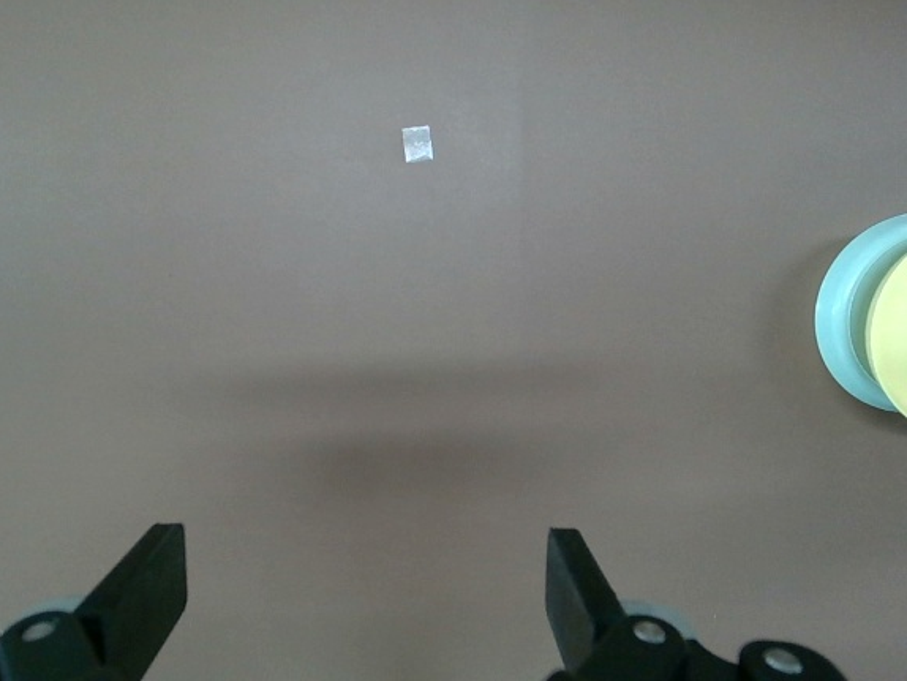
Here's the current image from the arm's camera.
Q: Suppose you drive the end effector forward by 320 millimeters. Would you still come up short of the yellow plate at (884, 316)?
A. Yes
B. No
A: B
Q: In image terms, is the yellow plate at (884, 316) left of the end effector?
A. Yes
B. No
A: B
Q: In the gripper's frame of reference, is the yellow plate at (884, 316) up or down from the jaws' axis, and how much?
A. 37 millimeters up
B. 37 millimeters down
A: A
